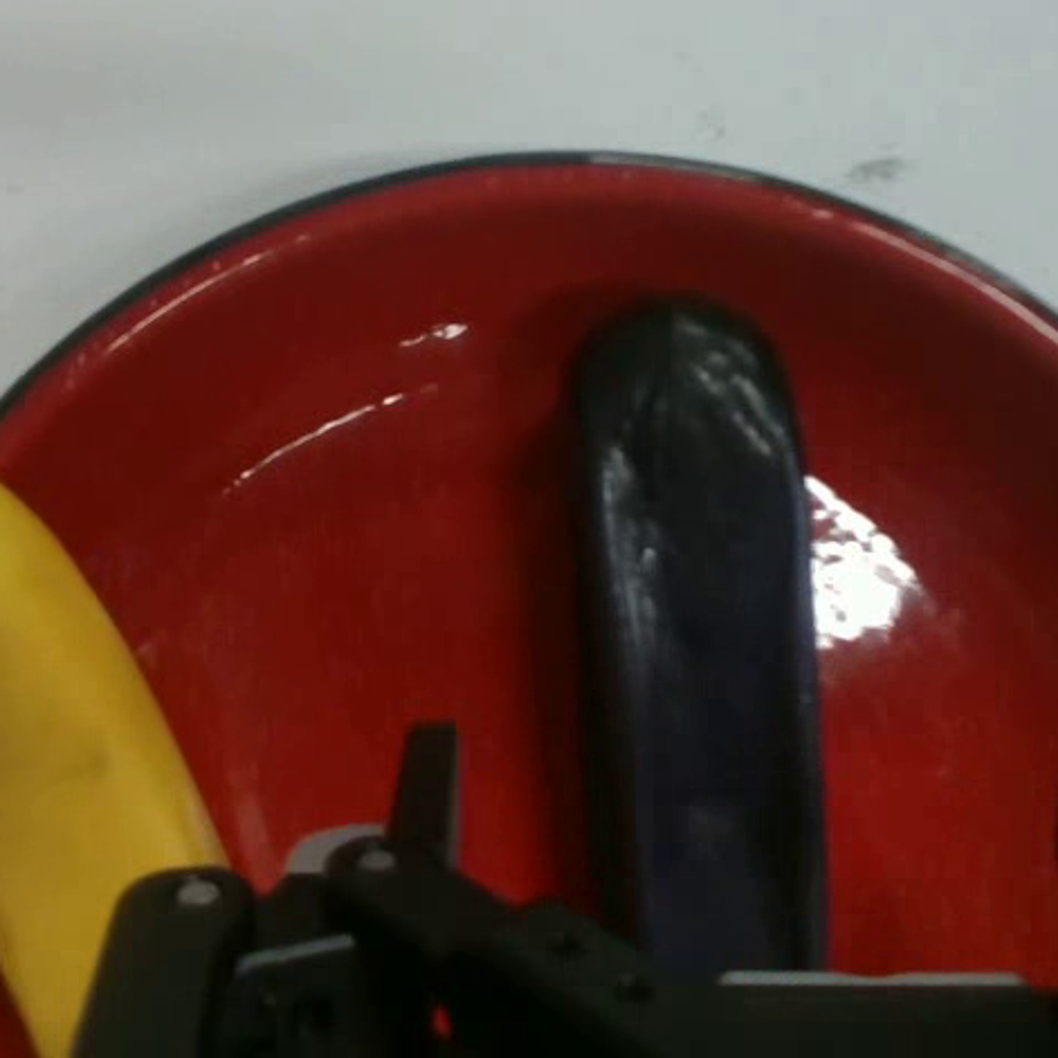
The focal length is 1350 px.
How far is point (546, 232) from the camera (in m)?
0.245
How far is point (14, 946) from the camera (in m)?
0.191
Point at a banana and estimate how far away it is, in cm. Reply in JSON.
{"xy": [14, 744], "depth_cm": 19.0}
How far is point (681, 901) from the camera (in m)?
0.215
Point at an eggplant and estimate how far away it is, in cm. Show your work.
Pixel: (699, 630)
Endpoints: (583, 645), (814, 633)
Size in the image = √((814 - 583)² + (645 - 633)²) = 231 px
Actual size ≈ 3.9 cm
Distance from the camera = focal length × actual size / size in the image = 1350 × 3.9 / 231 = 22.8 cm
